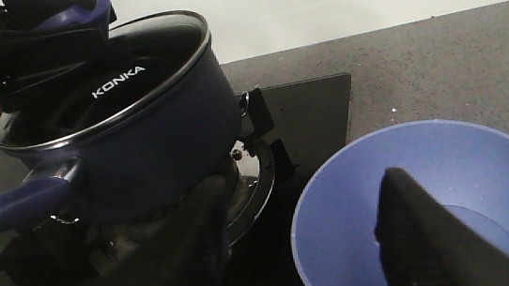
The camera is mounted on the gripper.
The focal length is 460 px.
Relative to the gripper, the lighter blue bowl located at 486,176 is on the right.
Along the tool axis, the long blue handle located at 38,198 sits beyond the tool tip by 14 centimeters.
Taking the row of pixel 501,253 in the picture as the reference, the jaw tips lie above it.
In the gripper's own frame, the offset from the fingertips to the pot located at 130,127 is 11 centimeters to the left, 6 centimeters down and 17 centimeters forward.
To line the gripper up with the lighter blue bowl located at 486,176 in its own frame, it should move 12 centimeters to the right and 9 centimeters down.
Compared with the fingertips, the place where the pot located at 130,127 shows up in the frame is higher.
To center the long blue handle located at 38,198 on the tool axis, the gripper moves 16 centimeters to the left and 9 centimeters down.
